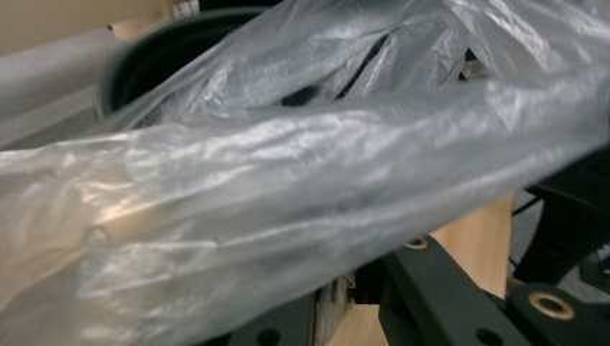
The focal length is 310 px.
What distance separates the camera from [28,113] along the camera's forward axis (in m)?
1.511

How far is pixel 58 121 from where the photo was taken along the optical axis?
58.90 inches

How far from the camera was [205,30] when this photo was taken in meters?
0.262

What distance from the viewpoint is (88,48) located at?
2.005 meters

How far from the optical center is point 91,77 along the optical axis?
1787 millimetres

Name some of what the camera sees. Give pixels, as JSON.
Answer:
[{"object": "film", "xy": [288, 180]}]

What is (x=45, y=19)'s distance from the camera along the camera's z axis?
1315mm

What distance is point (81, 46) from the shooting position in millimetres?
2014
